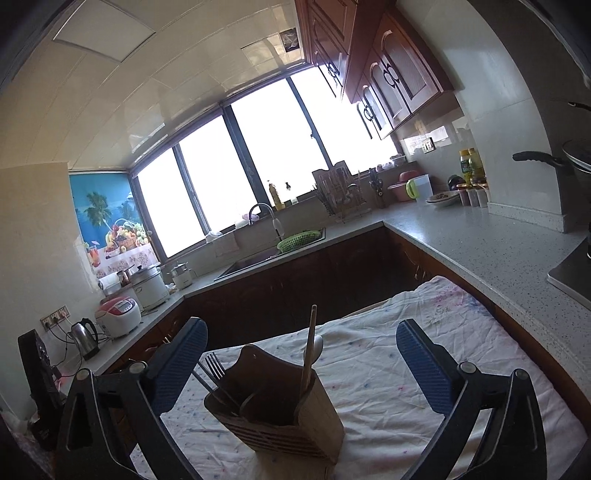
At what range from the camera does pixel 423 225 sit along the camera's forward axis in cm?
81.5

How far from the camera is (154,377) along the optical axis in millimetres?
60

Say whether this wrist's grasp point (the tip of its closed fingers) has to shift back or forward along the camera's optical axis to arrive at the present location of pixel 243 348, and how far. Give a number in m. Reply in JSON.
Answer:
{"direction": "forward", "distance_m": 0.128}

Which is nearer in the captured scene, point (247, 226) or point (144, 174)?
point (247, 226)

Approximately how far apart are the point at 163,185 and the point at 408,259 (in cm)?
236.5

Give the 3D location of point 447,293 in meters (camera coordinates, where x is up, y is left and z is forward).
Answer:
(-0.093, -0.340, 0.442)

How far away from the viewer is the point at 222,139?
74.41 inches

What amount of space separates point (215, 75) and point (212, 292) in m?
1.682

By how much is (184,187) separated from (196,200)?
21.6 cm

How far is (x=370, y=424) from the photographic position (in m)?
0.247

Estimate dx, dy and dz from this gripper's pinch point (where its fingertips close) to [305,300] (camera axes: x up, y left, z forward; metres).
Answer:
(-0.250, -0.030, 1.241)

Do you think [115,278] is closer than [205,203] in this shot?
Yes

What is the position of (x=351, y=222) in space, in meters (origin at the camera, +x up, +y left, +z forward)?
(0.207, -0.337, 1.475)

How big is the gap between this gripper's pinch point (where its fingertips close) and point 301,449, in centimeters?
21.6

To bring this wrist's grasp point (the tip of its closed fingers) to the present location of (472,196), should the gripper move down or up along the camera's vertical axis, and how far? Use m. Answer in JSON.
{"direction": "up", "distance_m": 0.272}

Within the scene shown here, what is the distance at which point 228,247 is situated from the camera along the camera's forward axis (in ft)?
6.267

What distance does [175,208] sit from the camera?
2.095 metres

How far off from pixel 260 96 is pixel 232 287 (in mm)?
1724

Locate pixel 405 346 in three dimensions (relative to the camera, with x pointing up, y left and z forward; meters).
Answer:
(-0.045, -0.051, 0.095)

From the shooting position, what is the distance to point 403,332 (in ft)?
0.325

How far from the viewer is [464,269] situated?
0.412 m

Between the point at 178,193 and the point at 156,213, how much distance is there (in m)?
0.384

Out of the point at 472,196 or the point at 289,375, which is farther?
the point at 472,196

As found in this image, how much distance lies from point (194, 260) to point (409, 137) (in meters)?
2.170

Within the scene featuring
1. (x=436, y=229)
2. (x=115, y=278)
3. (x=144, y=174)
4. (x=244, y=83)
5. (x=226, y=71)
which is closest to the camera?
(x=436, y=229)

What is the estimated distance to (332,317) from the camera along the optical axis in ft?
4.532

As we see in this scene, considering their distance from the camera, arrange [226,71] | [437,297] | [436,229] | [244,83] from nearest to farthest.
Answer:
[437,297] < [436,229] < [226,71] < [244,83]
